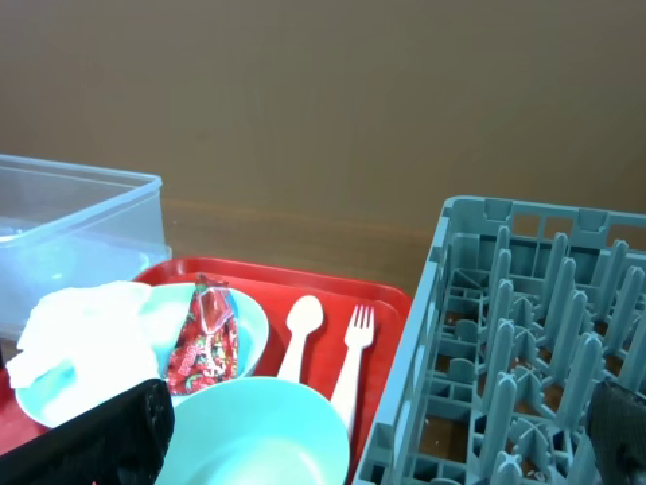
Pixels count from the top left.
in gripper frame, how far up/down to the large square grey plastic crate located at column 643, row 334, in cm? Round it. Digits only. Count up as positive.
-12
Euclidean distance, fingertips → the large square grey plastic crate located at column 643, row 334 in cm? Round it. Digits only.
29
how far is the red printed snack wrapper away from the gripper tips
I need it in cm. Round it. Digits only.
30
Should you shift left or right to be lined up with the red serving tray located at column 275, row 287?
left
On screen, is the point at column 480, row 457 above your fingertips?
no
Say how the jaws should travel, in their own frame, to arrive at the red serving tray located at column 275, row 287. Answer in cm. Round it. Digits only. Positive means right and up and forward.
[-12, -18, 34]
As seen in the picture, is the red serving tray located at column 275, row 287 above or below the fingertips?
above
